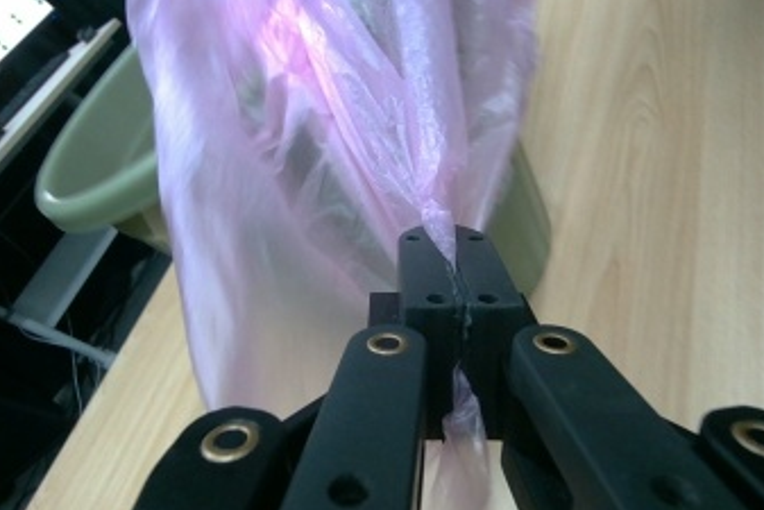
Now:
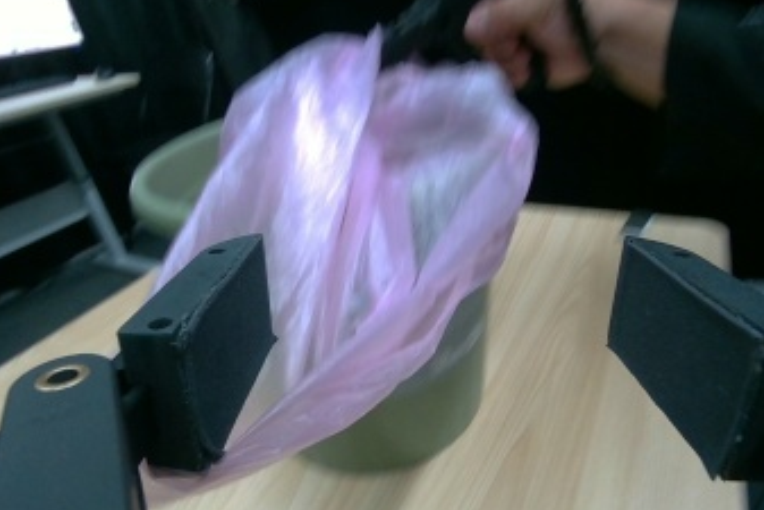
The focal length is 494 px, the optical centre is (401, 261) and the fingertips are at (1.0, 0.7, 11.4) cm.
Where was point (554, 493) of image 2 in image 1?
[663, 320]
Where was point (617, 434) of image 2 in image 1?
[732, 215]
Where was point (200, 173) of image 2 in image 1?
[135, 113]
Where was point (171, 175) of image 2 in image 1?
[88, 151]
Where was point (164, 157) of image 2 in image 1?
[67, 135]
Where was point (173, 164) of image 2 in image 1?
[84, 133]
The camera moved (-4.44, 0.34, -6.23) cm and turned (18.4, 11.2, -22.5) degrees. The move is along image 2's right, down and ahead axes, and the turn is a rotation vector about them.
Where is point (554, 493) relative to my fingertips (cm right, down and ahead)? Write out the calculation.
In image 1: (663, 320)
Lens distortion: small
With the camera's turn undone = (663, 320) rotated by (-18.4, -11.2, 22.5) degrees = (500, 564)
Shift in y = 564 - 493 = 71 px
Pixels from centre = 564 - 261 = 303 px
Depth = (focal length * move down - pixels from centre * move ahead) / shift = (494 * 0.34 - 303 * (-6.23)) / 71 = (167.96 - (-1887.69)) / 71 = 2055.65 / 71 = 29.0 cm
Right of the camera = (x - centre x) * depth / focal length = (554 - 401) * 29.0 / 494 = 9.0 cm
Down from the camera = (y - centre y) * depth / focal length = (493 - 261) * 29.0 / 494 = 13.6 cm
From the fingertips = (right, down, depth) - fingertips = (9.0, 13.6, 29.0) - (1.0, 0.7, 11.4) = (8.0, 12.9, 17.6) cm
Is that point where the fingertips would close? no
